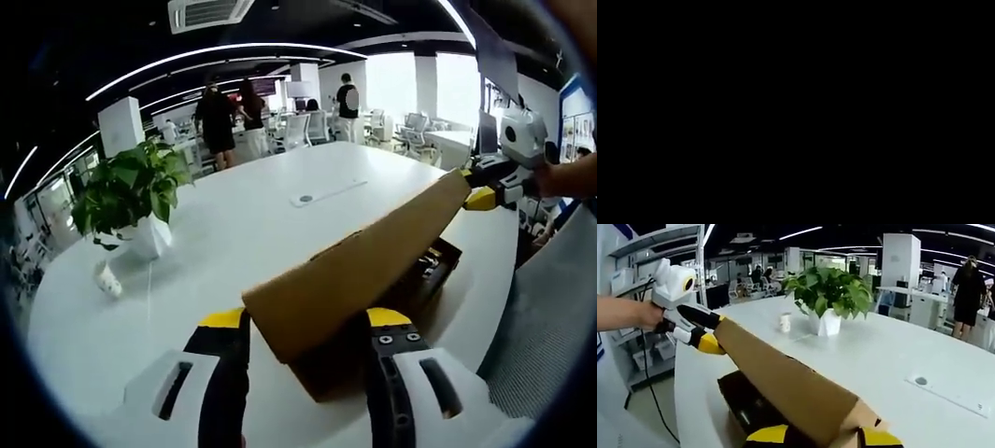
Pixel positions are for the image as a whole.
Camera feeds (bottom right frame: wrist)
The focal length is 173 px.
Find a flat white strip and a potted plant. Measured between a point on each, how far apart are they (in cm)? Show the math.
Flat white strip: pixel (948, 393), depth: about 39.2 cm
Potted plant: pixel (828, 295), depth: about 64.8 cm
Offset in the image plane: about 47.9 cm
Depth offset = 64.8 - 39.2 = 25.6 cm
Total distance = sqrt(offset in the image plane^2 + depth offset^2) = sqrt(47.9^2 + 25.6^2) = 54.3 cm
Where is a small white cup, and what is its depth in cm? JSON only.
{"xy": [786, 323], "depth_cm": 79.0}
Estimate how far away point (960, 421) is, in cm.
29.1
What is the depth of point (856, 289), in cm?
63.9
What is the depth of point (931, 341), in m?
0.741
